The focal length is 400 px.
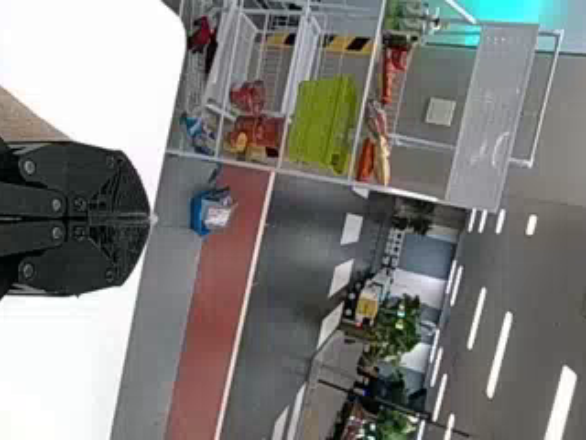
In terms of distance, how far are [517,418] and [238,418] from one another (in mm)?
3197

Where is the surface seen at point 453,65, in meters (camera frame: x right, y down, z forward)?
(0.800, -0.775, 1.990)

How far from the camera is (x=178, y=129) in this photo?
1789 mm

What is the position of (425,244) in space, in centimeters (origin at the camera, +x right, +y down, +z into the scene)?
(438.0, 81.8, 1322.3)

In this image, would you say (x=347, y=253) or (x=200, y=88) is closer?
(x=200, y=88)

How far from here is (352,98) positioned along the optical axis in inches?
61.77

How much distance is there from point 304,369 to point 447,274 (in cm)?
818.4

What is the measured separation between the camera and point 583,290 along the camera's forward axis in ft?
12.060

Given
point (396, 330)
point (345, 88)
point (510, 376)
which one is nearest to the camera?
point (345, 88)

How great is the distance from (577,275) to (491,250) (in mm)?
4645

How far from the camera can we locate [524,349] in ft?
16.079

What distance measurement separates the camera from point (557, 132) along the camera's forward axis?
6.016 ft

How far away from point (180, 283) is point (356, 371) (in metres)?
8.714

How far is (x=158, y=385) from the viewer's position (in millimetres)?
2303

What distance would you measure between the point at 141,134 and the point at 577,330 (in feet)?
14.015

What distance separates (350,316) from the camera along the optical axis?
29.378 ft

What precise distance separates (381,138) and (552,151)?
98.3cm

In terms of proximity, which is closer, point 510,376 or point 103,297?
point 103,297

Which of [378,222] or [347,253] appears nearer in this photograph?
[347,253]

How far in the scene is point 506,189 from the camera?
6.211ft

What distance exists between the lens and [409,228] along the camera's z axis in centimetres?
1359.2

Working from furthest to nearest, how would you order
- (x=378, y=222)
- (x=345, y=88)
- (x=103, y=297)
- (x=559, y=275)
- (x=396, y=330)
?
(x=378, y=222) → (x=396, y=330) → (x=559, y=275) → (x=345, y=88) → (x=103, y=297)

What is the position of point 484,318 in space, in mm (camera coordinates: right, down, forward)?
(3602, 1849, 7540)
